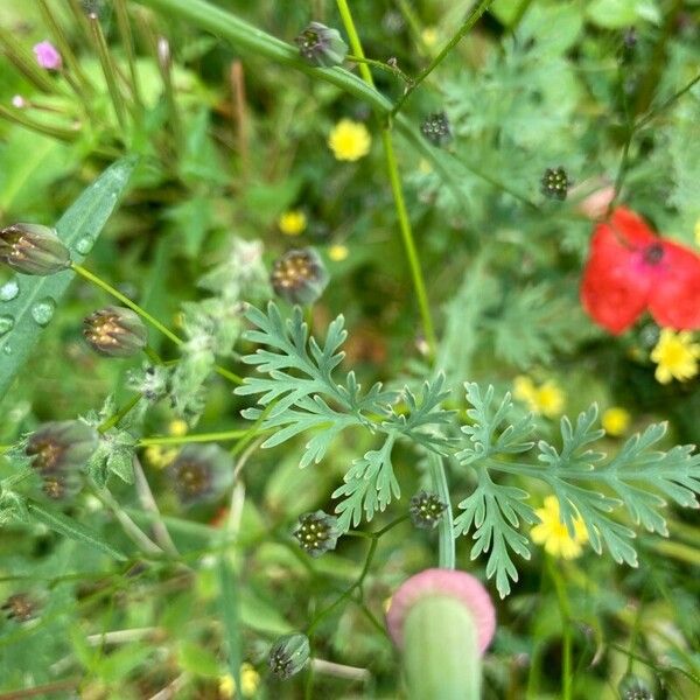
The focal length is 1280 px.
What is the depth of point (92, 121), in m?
0.24
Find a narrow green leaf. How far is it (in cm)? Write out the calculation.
Location: (72, 530)
Endpoints: (27, 505), (126, 558)
Size in the image = √((126 - 27)² + (558 - 505)²) = 112 px
Real size ≈ 1.7 cm
Distance = focal length × real size / size in the image = 1280 × 1.7 / 112 = 19.4 cm
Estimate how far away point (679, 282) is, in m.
0.24
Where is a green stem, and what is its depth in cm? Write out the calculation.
Location: (446, 515)
Endpoints: (434, 453), (450, 568)
Size in the image = √((450 - 434)² + (568 - 453)²) = 116 px
Real size ≈ 1.8 cm
Distance = focal length × real size / size in the image = 1280 × 1.8 / 116 = 19.9 cm
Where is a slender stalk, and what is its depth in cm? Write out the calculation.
Location: (107, 70)
Endpoints: (92, 14), (125, 131)
Size in the image = √((125 - 92)² + (131 - 14)²) = 122 px
Real size ≈ 2.0 cm
Distance = focal length × real size / size in the image = 1280 × 2.0 / 122 = 21.0 cm
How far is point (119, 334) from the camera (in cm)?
18.8
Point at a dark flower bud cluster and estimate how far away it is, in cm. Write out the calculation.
Location: (61, 455)
Endpoints: (49, 497), (70, 420)
Size in the image = √((70 - 49)² + (497 - 420)²) = 80 px
Real size ≈ 1.1 cm
Distance = focal length × real size / size in the image = 1280 × 1.1 / 80 = 17.6 cm
